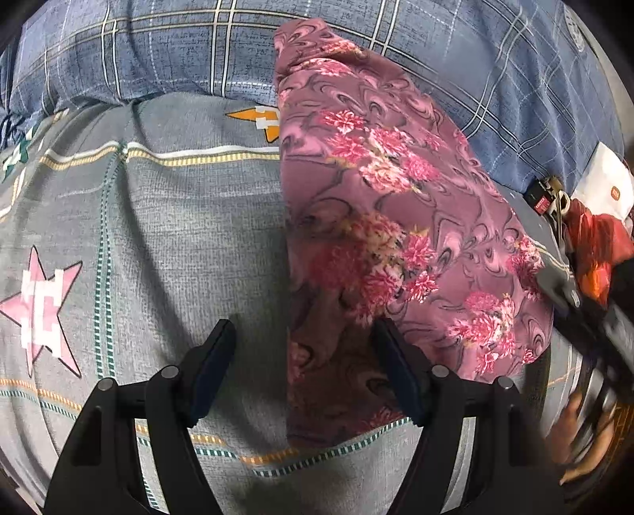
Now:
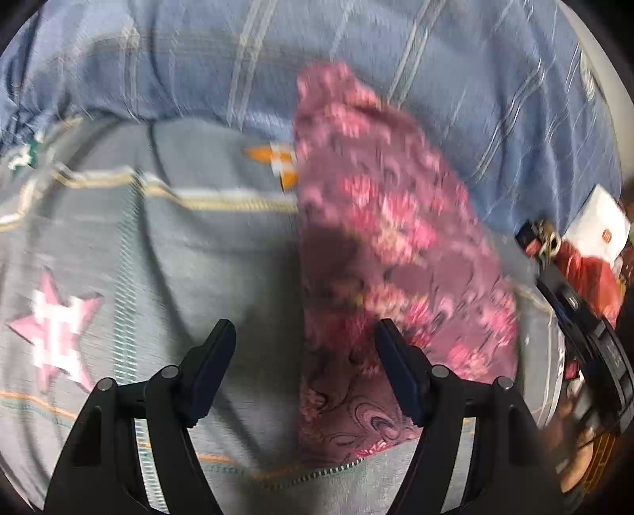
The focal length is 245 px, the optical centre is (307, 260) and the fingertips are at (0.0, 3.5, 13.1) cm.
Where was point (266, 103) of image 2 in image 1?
[247, 67]
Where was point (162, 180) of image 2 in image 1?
[143, 145]
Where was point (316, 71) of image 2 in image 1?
[291, 25]
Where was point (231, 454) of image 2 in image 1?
[218, 433]
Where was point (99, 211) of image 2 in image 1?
[82, 185]
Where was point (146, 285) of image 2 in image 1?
[124, 245]
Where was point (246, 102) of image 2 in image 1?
[226, 67]
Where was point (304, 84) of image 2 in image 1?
[279, 39]
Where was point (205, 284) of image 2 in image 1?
[184, 236]
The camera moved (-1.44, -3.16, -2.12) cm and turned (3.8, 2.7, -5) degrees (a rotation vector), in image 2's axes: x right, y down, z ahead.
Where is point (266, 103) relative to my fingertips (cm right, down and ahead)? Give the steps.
Same point in image 1: (247, 67)
Lens distortion: too large to triangulate
Estimated depth ≈ 25.3 cm
Right of the camera ≈ -5.0 cm
Down from the camera ≈ -19.3 cm
From the fingertips = (right, down, depth) - fingertips = (-5.0, -19.3, 25.3) - (0.0, 3.5, 13.1) = (-5.0, -22.8, 12.2) cm
Would closing now pinch that exact spot? no
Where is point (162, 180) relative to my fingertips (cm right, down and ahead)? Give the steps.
Same point in image 1: (143, 145)
Lens distortion: too large to triangulate
Estimated depth ≈ 18.7 cm
Right of the camera ≈ -13.3 cm
Down from the camera ≈ -7.4 cm
From the fingertips = (right, down, depth) - fingertips = (-13.3, -7.4, 18.7) - (0.0, 3.5, 13.1) = (-13.3, -10.9, 5.6) cm
Would closing now pinch that exact spot? no
